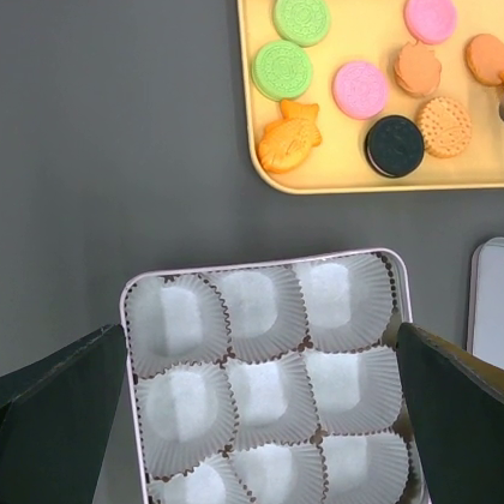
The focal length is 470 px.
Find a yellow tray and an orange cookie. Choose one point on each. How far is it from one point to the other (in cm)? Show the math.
Yellow tray: at (369, 31), depth ~ 36.4 cm
Orange cookie: at (444, 121), depth ~ 36.4 cm
Offset in the image plane ~ 9.2 cm
Depth offset = 36.4 - 36.4 = 0.0 cm
Straight-line distance = sqrt(offset in the image plane**2 + depth offset**2) = sqrt(9.2**2 + 0.0**2) = 9.2 cm
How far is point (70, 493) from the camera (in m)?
0.109
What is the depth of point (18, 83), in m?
0.309
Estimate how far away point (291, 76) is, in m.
0.341
